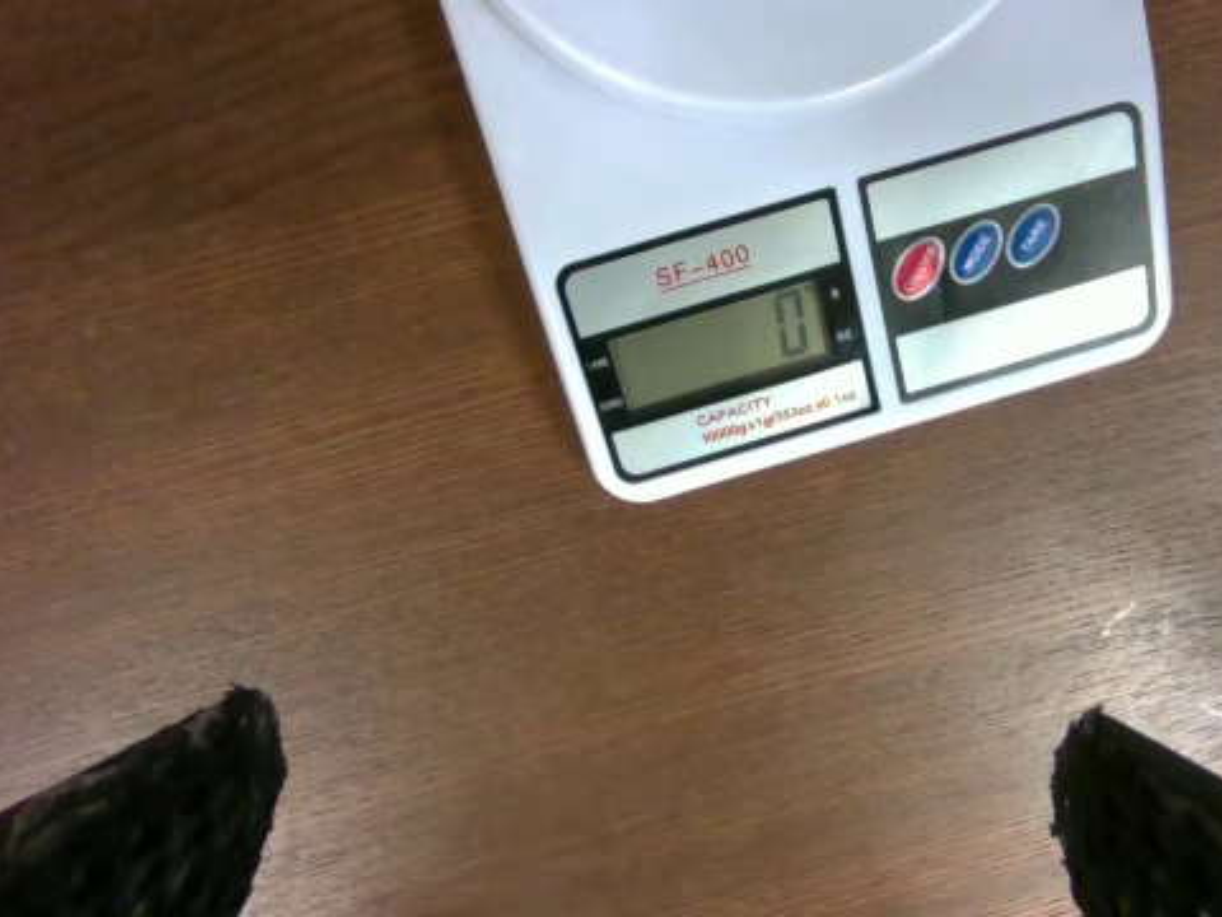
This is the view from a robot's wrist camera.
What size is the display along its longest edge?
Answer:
about 2.0 inches
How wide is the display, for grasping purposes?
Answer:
about 0.7 inches
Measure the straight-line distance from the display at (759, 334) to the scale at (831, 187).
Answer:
about 1.5 inches
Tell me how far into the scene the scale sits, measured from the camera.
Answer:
about 7.5 inches
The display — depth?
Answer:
about 7.9 inches
